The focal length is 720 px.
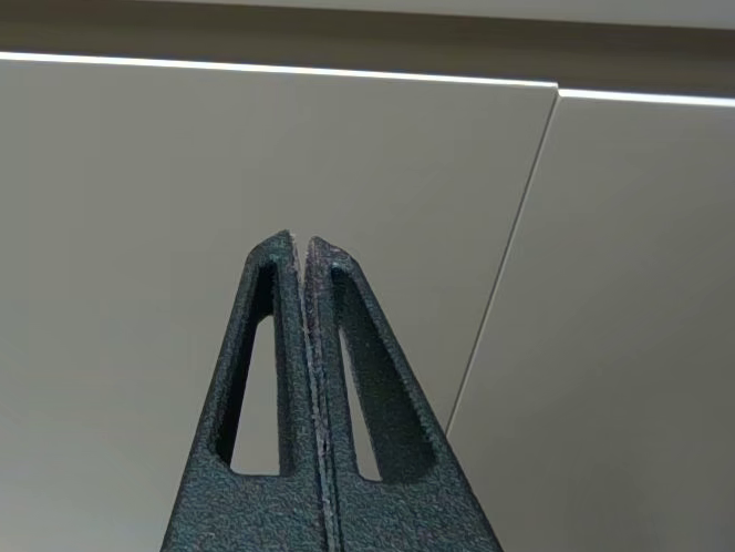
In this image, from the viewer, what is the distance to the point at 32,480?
54.4 cm

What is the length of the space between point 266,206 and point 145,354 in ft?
0.467

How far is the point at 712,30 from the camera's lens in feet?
0.926

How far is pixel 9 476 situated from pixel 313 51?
446 mm

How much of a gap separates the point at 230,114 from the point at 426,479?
0.801 ft

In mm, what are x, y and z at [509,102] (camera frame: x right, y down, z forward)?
(54, -68, 298)

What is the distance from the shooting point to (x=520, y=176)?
32.4 centimetres

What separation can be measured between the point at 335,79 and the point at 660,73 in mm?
122

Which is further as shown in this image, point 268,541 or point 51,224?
point 51,224

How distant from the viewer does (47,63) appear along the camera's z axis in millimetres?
283

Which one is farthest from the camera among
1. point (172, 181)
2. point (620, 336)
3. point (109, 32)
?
point (620, 336)

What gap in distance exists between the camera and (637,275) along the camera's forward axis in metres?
0.363

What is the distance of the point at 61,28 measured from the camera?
0.277 m

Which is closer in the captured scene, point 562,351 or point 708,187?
point 708,187

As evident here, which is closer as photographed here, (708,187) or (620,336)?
(708,187)

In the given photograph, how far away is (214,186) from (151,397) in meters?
0.184

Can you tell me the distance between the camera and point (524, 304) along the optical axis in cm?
38.1

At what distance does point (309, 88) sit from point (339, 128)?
23 millimetres

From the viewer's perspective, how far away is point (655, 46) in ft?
0.940

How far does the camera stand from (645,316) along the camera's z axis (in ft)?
1.257

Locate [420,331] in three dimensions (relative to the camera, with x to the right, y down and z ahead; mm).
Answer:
(26, 30, 397)

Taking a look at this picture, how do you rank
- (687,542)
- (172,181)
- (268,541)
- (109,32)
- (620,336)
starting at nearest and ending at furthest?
1. (268,541)
2. (109,32)
3. (172,181)
4. (620,336)
5. (687,542)

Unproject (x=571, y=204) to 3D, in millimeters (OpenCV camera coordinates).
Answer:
(87, -31, 334)
